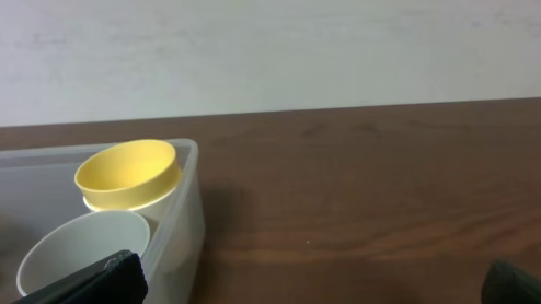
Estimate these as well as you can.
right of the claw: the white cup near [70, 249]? No
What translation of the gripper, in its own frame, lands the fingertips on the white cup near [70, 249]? Left 166 mm; down 91 mm; forward 122 mm
